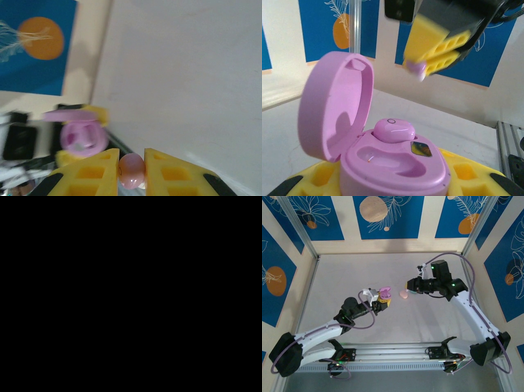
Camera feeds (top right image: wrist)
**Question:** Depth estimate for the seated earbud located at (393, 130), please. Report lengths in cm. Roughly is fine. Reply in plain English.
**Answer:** The seated earbud located at (393, 130) lies at roughly 8 cm from the camera.

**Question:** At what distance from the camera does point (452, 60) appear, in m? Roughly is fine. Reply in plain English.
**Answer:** The range from the camera to point (452, 60) is 0.18 m.

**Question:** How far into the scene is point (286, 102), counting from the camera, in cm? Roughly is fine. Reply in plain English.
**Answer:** Seen from the camera, point (286, 102) lies at a depth of 61 cm.

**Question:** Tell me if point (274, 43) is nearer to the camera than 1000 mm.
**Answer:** yes

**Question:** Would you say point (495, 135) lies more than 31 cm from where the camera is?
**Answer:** yes

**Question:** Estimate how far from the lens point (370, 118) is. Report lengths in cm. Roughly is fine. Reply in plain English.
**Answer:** Point (370, 118) has a depth from the camera of 56 cm.

